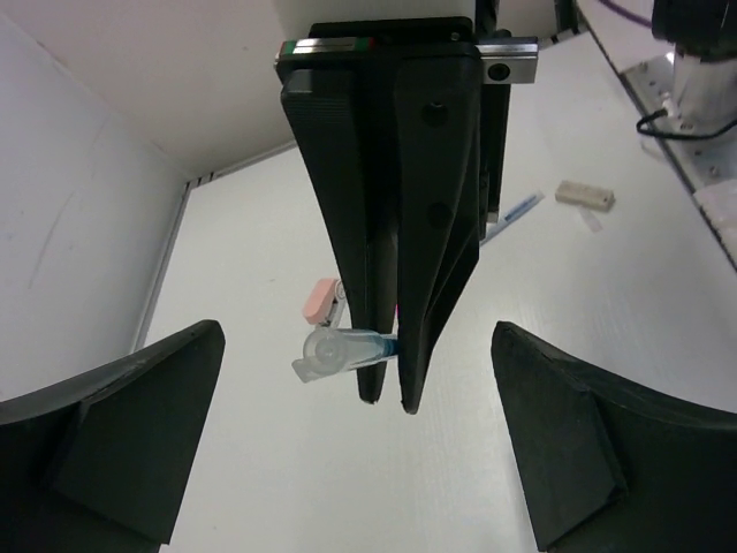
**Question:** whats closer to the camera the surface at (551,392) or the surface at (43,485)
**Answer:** surface at (43,485)

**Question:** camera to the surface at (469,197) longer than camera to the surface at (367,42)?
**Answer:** yep

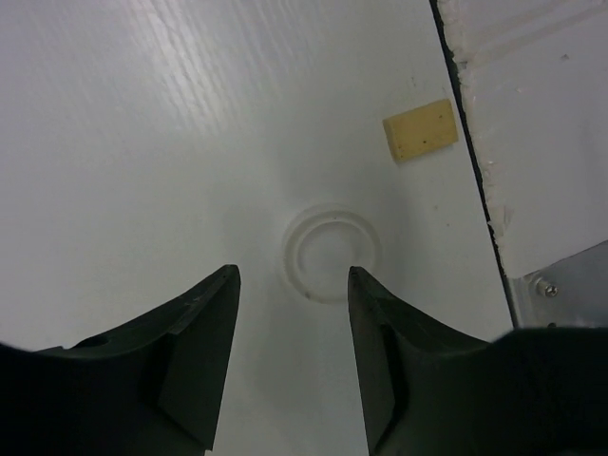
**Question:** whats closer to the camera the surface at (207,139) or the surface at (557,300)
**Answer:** surface at (207,139)

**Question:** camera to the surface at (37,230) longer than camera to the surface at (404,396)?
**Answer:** yep

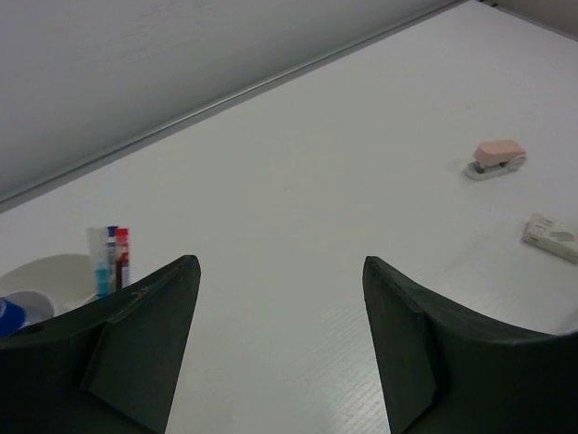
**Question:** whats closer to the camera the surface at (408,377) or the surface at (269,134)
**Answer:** surface at (408,377)

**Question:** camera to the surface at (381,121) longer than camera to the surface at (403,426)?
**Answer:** yep

